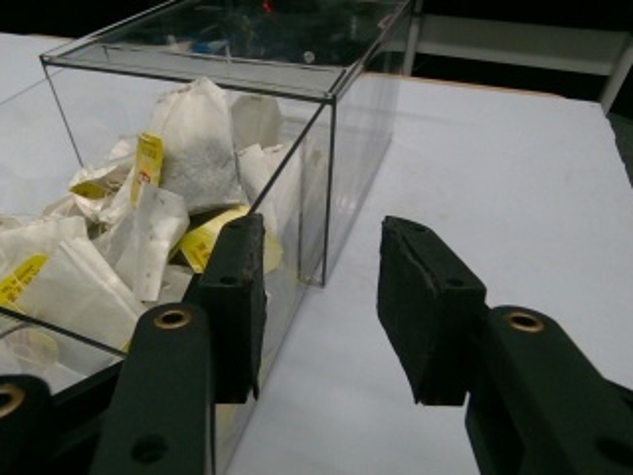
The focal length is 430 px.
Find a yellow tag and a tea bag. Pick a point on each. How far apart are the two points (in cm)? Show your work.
Yellow tag: pixel (4, 293), depth ≈ 16.3 cm
Tea bag: pixel (190, 115), depth ≈ 17.8 cm
Offset in the image plane ≈ 9.9 cm
Depth offset = 17.8 − 16.3 = 1.5 cm
Straight-line distance = √(offset in the image plane² + depth offset²) = √(9.9² + 1.5²) = 10.0 cm
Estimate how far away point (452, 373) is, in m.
0.078
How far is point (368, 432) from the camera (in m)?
0.181
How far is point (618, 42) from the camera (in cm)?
144.4
